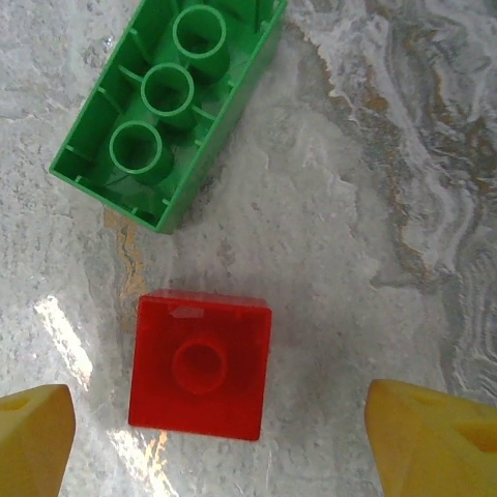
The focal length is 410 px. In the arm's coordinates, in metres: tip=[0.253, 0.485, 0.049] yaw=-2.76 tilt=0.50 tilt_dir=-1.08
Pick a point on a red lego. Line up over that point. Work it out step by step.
Red lego: pixel (201, 364)
Going straight down, the gripper lands at: (221, 397)
Offset right in the image ≈ -0.005 m
Offset up in the image ≈ 0.007 m
Image right, in the arm's axes = (cos(yaw), sin(yaw)) = (cos(-2.76), sin(-2.76)) = (-0.928, -0.372)
Image up, in the arm's axes = (-sin(yaw), cos(yaw)) = (0.372, -0.928)
Move = offset right × image right + offset up × image up = -0.005 × (-0.928, -0.372) + 0.007 × (0.372, -0.928) = (0.007, -0.005) m
Goal = tip + move = (0.253, 0.485) + (0.007, -0.005) = (0.260, 0.480) m
Distance to move = √(0.007² + (-0.005)²) = 0.009 m
Lined up already (within 0.02 m)? 0.009 < 0.02, so yes
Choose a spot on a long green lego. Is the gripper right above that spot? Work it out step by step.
Long green lego: pixel (168, 115)
Going straight down, the gripper lands at: (221, 397)
Offset right in the image ≈ -0.011 m
Offset up in the image ≈ 0.068 m
Image right, in the arm's axes = (cos(yaw), sin(yaw)) = (cos(-2.76), sin(-2.76)) = (-0.928, -0.372)
Image up, in the arm's axes = (-sin(yaw), cos(yaw)) = (0.372, -0.928)
Move = offset right × image right + offset up × image up = -0.011 × (-0.928, -0.372) + 0.068 × (0.372, -0.928) = (0.036, -0.059) m
Goal = tip + move = (0.253, 0.485) + (0.036, -0.059) = (0.289, 0.426) m
Distance to move = √(0.036² + (-0.059)²) = 0.069 m
Lined up (within 0.02 m)? 0.069 ≥ 0.02, so no
